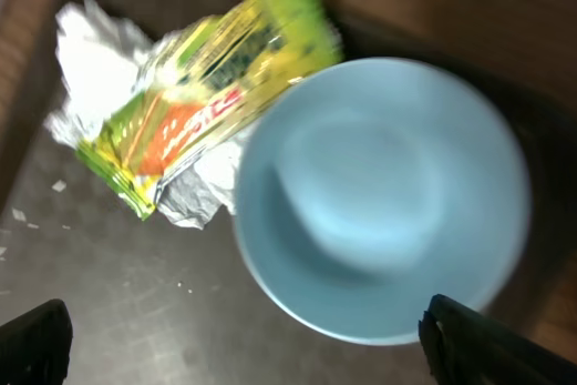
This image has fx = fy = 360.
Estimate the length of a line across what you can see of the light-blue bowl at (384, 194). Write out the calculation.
Physical size: about 12.1 cm
Edges: (248, 266), (511, 134)
Size in pixels = sqrt((511 - 248)^2 + (266 - 134)^2) = 294 px
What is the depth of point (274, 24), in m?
0.157
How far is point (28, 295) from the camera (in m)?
0.214
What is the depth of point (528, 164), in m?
0.193
